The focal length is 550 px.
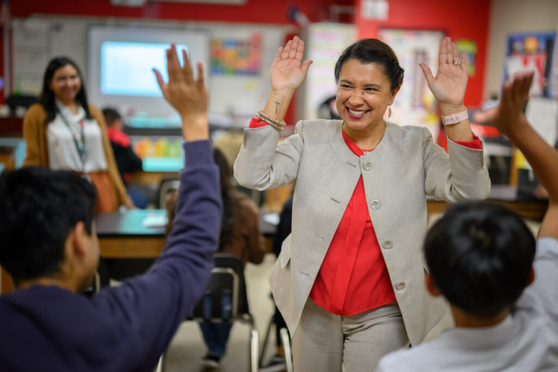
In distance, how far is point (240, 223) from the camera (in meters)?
2.93

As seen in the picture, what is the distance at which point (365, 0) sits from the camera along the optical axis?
7750 mm

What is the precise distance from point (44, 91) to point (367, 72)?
2.52 meters

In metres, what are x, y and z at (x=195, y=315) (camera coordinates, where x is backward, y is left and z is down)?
(-2.60, 0.39, 0.61)

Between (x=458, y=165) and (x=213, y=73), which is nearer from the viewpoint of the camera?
(x=458, y=165)

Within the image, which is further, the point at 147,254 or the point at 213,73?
the point at 213,73

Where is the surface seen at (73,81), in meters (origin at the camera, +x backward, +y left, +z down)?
(-3.47, 1.29, -0.66)

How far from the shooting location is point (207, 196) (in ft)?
3.25

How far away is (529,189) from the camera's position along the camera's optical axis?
4.07 m

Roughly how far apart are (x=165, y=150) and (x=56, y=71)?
313 centimetres

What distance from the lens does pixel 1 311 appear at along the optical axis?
0.85 m

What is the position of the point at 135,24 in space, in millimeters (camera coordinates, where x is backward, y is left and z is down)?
(-8531, 2206, -2496)

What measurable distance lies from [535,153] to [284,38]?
8.11m

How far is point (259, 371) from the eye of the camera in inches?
110

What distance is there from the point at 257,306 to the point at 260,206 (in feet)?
5.42

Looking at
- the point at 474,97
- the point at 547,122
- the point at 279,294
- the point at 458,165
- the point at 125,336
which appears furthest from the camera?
the point at 474,97

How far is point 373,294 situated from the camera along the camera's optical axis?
1.61 metres

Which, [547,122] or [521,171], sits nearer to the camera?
[521,171]

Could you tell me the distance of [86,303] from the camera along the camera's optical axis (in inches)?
34.0

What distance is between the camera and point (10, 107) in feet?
23.0

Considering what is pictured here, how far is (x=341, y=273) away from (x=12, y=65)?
27.6 feet

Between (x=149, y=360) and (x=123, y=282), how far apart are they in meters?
0.14

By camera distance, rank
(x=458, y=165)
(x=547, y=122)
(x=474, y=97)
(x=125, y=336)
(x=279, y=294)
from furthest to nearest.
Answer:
(x=474, y=97) → (x=547, y=122) → (x=279, y=294) → (x=458, y=165) → (x=125, y=336)
